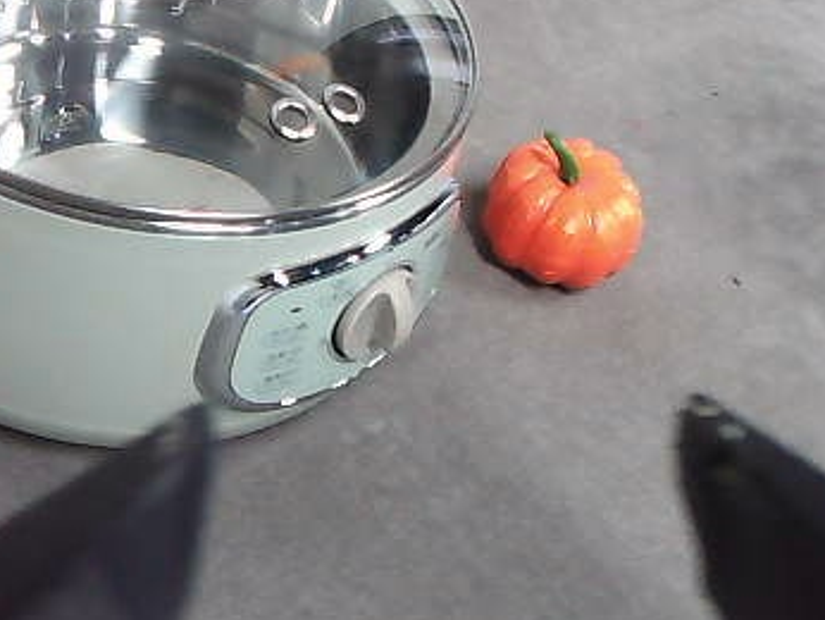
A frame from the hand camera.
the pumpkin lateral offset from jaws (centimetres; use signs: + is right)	5.5
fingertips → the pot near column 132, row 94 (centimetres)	41.4
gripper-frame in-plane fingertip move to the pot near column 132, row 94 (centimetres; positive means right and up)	-14.9, -5.3
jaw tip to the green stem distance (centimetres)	41.2
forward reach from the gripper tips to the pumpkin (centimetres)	37.9
